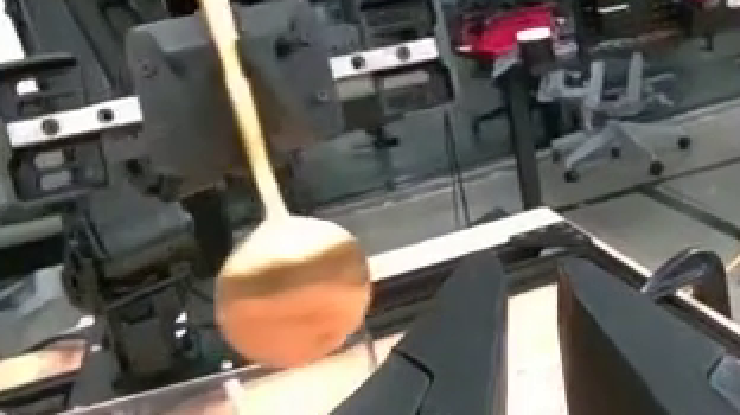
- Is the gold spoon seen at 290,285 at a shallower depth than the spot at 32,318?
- yes
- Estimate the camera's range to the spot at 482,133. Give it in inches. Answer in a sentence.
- In camera coordinates, the spot at 482,133 has a depth of 144.0 in.
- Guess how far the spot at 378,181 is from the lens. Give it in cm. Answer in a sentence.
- Along the camera's viewing axis, the spot at 378,181 is 370.5 cm out.
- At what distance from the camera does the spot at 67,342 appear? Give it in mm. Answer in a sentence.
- Measured from the camera, the spot at 67,342 is 774 mm away.
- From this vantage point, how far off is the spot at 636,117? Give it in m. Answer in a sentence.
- The spot at 636,117 has a depth from the camera of 3.595 m.
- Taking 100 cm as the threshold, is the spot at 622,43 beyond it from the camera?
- yes
